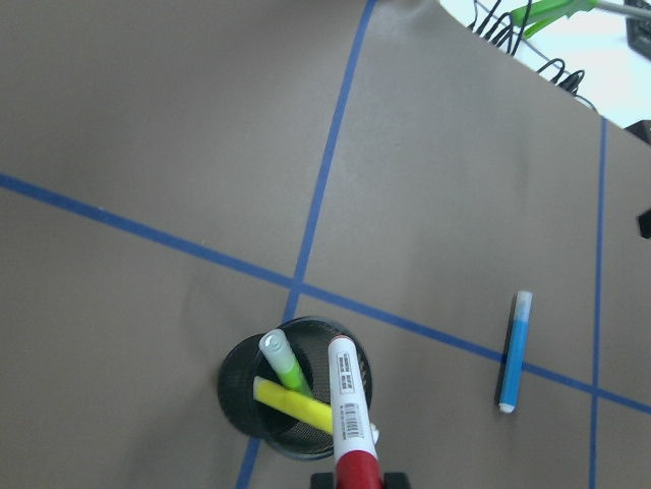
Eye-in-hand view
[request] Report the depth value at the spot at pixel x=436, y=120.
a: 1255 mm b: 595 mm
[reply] b: 595 mm
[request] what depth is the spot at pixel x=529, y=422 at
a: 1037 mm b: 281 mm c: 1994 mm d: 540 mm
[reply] d: 540 mm
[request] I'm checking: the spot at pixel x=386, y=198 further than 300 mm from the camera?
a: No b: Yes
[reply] b: Yes
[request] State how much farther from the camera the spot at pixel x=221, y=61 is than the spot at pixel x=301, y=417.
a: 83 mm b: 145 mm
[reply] b: 145 mm
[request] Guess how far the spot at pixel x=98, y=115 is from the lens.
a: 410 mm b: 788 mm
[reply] a: 410 mm
